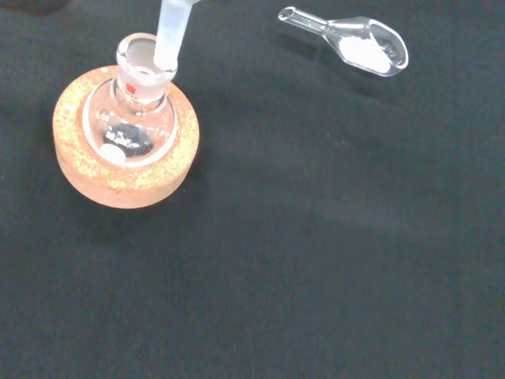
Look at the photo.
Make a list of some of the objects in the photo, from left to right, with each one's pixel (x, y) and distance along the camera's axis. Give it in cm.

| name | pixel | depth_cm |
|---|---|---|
| round glass flask | [129, 119] | 25.2 |
| white powder | [365, 53] | 38.2 |
| glass weighing funnel | [368, 45] | 38.0 |

